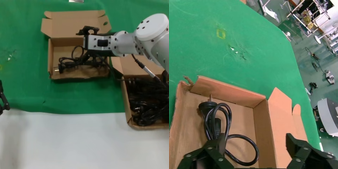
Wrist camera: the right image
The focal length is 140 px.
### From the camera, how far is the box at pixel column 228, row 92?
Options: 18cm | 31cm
31cm

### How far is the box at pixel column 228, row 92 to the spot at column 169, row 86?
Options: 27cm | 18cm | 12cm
12cm

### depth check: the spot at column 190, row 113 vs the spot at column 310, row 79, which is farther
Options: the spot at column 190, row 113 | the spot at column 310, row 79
the spot at column 310, row 79

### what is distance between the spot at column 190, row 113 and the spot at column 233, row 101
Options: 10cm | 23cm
10cm

